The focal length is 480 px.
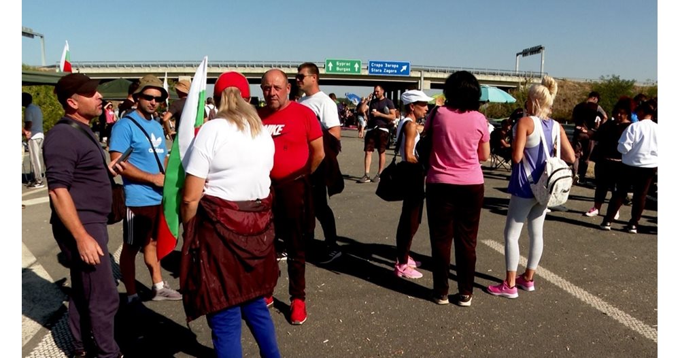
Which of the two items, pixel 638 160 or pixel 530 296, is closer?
pixel 530 296

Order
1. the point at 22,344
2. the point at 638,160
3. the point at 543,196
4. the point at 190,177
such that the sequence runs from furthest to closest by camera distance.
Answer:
the point at 638,160, the point at 543,196, the point at 22,344, the point at 190,177

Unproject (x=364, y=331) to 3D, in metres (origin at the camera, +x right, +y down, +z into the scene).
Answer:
(0.18, 1.16, 3.63)

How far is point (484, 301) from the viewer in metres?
4.18

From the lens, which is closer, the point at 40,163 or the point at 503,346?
the point at 503,346

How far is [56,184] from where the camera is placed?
8.47 ft

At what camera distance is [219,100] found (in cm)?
257

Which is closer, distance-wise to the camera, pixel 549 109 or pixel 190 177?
pixel 190 177

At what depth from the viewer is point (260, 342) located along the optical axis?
272cm

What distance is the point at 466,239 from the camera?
156 inches

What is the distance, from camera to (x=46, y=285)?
14.7 ft

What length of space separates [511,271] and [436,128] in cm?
150

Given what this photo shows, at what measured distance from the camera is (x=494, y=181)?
10664 mm

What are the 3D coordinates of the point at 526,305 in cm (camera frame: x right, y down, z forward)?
(161, 109, 411)

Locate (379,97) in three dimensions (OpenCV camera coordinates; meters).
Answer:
(0.88, -1.79, 10.49)

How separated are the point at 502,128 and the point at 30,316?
1031cm

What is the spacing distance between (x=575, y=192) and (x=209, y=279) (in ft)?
28.4

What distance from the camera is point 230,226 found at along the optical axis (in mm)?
2502

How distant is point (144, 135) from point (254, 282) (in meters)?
1.66

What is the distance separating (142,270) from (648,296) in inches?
191

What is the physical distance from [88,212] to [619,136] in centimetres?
679

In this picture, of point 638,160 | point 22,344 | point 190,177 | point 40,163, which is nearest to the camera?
point 190,177

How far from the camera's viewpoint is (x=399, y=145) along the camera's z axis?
4.71 metres
